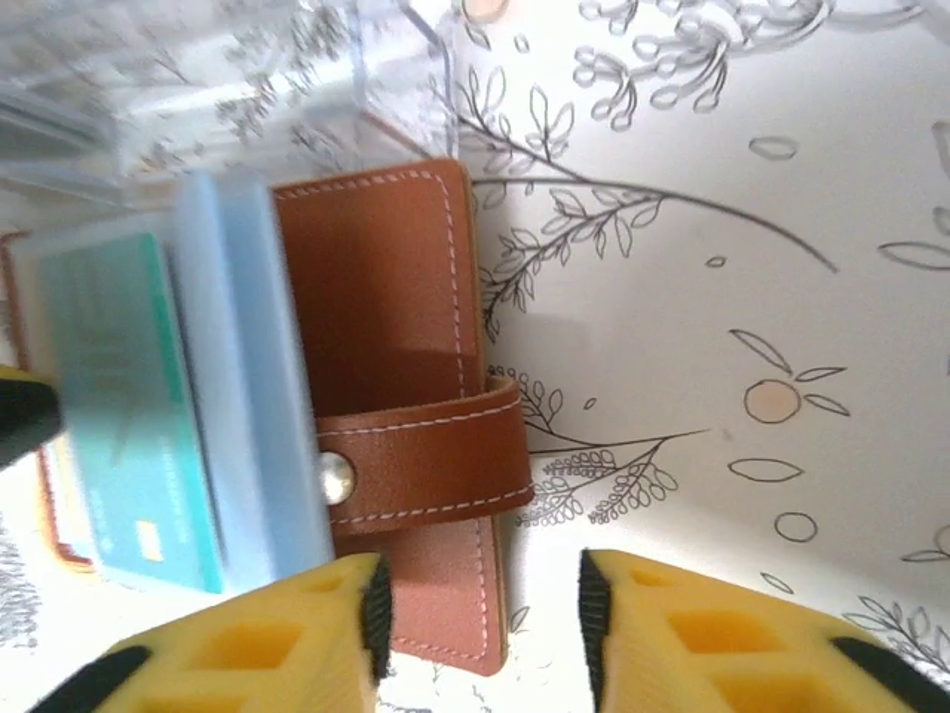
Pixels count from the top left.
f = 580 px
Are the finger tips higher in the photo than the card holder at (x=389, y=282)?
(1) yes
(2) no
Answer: 2
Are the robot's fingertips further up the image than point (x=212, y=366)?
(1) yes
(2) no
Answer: 2
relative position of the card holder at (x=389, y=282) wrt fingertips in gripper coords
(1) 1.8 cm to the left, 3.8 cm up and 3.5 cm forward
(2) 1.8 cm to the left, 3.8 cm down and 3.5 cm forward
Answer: 1
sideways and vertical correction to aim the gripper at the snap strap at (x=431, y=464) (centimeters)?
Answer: 0.9 cm to the left and 1.2 cm up
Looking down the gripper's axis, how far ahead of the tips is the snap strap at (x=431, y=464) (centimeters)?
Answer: 1.5 cm
